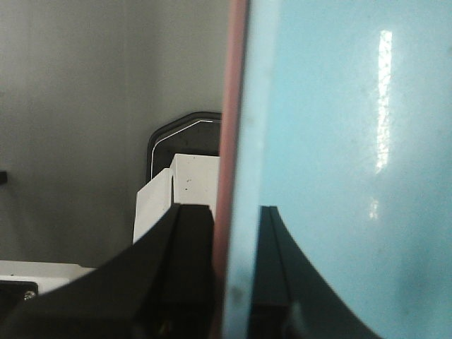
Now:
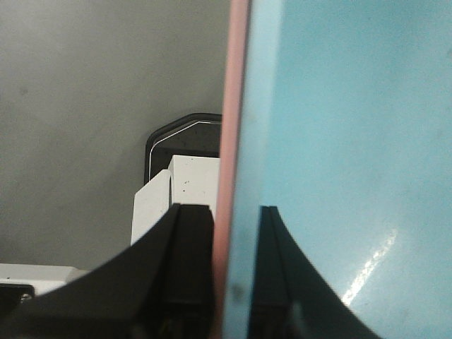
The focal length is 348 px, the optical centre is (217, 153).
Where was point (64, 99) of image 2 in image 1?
[67, 99]
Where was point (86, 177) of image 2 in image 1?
[89, 176]
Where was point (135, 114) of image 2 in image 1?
[138, 113]
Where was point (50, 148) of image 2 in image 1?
[53, 147]
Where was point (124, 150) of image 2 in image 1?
[127, 149]
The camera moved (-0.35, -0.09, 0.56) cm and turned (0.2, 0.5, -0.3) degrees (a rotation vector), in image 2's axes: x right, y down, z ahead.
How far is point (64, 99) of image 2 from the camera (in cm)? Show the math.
In image 1: (67, 99)
Lens distortion: small
Without the rotation = (67, 99) rotated by (-0.2, -0.5, 0.3) degrees = (64, 99)
Parallax in x = 64 − 64 = 0 px, too small to triangulate
Depth by eye ≈ 93.8 cm
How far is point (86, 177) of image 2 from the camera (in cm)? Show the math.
In image 1: (89, 176)
Lens distortion: small
Without the rotation = (89, 176) rotated by (-0.2, -0.5, 0.3) degrees = (85, 177)
Parallax in x = 85 − 86 = -1 px, too small to triangulate
Depth by eye ≈ 92.7 cm
